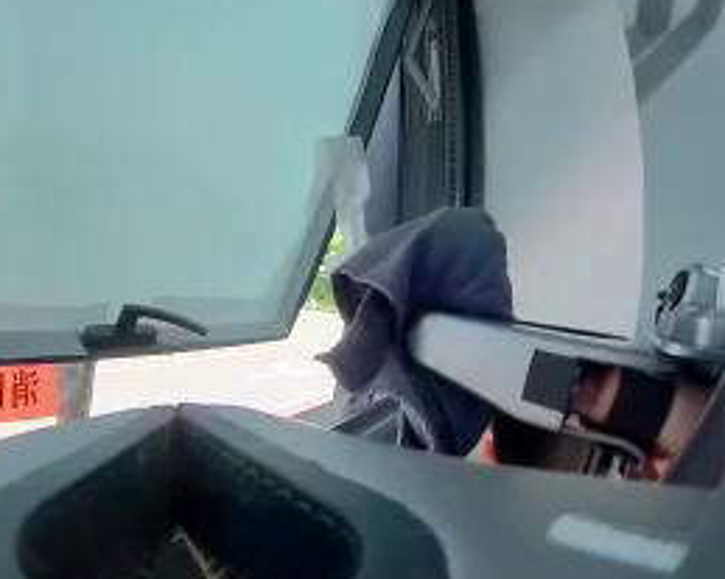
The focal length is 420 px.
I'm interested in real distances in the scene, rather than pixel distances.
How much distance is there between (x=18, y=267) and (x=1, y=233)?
0.165ft

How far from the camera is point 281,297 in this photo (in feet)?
2.792

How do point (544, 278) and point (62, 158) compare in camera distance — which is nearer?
point (62, 158)

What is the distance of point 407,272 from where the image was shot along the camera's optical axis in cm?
19.9

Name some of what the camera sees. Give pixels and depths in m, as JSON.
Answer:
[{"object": "cloth", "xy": [426, 303], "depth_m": 0.203}]

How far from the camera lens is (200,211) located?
0.572 metres

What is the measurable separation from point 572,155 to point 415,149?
264 mm

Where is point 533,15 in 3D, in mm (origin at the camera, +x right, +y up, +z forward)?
(342, 460, 699)

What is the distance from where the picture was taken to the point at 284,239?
2.537 ft

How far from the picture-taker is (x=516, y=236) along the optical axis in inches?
29.00

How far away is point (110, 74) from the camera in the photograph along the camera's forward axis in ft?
1.192

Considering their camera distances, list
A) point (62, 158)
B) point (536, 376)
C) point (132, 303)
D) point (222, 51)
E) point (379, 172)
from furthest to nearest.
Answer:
point (379, 172) → point (132, 303) → point (222, 51) → point (62, 158) → point (536, 376)

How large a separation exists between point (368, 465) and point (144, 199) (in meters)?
0.502

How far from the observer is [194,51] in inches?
17.50

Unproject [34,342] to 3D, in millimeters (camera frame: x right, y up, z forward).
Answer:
(-389, -85, 418)

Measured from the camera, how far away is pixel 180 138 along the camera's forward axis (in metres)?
0.486

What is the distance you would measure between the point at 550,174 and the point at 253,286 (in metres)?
0.537

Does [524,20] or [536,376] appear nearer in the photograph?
[536,376]
